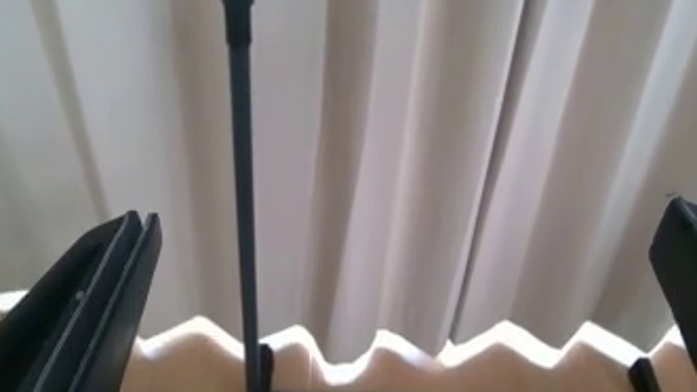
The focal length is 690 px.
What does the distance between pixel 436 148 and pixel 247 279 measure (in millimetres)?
371

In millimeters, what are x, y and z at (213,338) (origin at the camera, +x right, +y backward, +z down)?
(-276, -1405, 293)

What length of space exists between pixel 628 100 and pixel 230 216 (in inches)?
26.41

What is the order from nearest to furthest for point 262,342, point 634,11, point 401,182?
point 634,11
point 401,182
point 262,342

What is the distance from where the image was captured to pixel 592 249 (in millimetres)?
1212

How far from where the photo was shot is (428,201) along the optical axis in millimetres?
1173

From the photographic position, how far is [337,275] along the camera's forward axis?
48.44 inches

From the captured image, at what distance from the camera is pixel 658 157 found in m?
1.144

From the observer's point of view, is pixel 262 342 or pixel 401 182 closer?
pixel 401 182

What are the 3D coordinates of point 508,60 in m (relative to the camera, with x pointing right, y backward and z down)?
(0.223, -0.977, -0.187)

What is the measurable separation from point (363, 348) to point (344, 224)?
339mm

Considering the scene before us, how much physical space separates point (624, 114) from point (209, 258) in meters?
0.756

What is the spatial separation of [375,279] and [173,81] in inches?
19.97

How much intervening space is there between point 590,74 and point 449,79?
213mm

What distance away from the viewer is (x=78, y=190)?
1211mm

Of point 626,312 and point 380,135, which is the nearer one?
point 380,135

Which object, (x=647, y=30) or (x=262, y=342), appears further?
(x=262, y=342)

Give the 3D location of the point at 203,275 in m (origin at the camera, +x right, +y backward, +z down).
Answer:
(-0.278, -1.321, 0.152)

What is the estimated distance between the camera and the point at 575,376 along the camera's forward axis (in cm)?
136.5

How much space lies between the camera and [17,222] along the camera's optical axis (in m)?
1.281

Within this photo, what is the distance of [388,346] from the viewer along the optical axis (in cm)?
140.1

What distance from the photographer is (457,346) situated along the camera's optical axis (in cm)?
140.5

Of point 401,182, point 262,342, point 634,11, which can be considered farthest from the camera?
point 262,342
